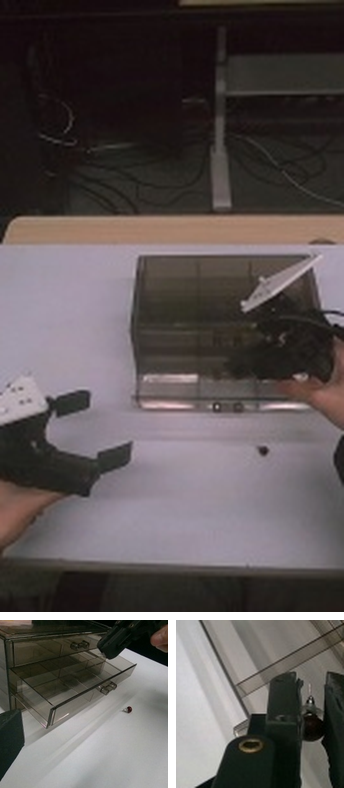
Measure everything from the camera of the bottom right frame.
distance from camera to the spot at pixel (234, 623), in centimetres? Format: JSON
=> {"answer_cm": 23.4}
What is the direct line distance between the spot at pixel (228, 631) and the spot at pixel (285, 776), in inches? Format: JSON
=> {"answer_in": 6.9}
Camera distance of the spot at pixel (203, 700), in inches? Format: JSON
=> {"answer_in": 8.7}
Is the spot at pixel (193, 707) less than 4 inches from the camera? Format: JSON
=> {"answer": false}
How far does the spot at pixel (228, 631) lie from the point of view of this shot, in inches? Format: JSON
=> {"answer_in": 9.2}
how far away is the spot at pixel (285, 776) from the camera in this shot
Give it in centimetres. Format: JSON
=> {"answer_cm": 7.5}
